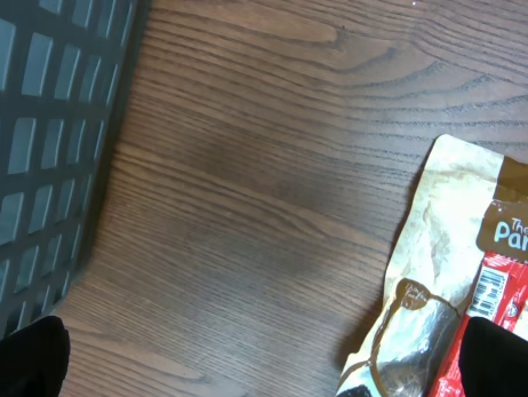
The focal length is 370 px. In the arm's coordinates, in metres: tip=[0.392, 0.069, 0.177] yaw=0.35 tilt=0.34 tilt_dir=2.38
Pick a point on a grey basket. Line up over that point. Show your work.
Grey basket: at (7, 66)
Spot straight below the gripper: (295, 217)
Error right in the image ≈ -0.102 m
Error up in the image ≈ 0.078 m
Image right, in the arm's axes = (cos(yaw), sin(yaw)) = (cos(0.35), sin(0.35)) = (0.939, 0.343)
Image up, in the arm's axes = (-sin(yaw), cos(yaw)) = (-0.343, 0.939)
Move = error right · image right + error up · image up = -0.102 · (0.939, 0.343) + 0.078 · (-0.343, 0.939) = (-0.123, 0.038) m
Target = tip + move = (0.392, 0.069) + (-0.123, 0.038) = (0.269, 0.107) m
Length of the move = √((-0.123)² + 0.038²) = 0.129 m
Lined up to begin with (within 0.02 m)? 0.129 ≥ 0.02, so no
